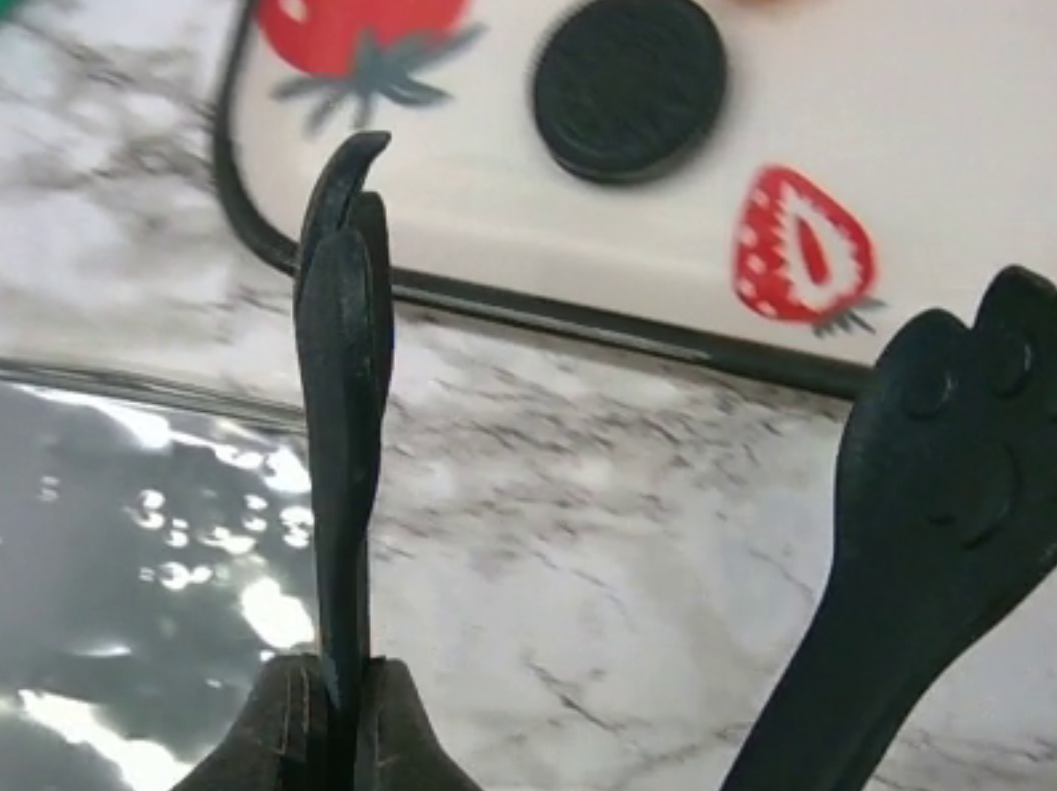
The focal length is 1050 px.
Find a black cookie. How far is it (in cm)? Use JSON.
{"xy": [632, 73], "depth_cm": 24.5}
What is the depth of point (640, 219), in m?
0.253
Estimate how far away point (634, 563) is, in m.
0.254
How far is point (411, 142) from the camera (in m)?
0.276
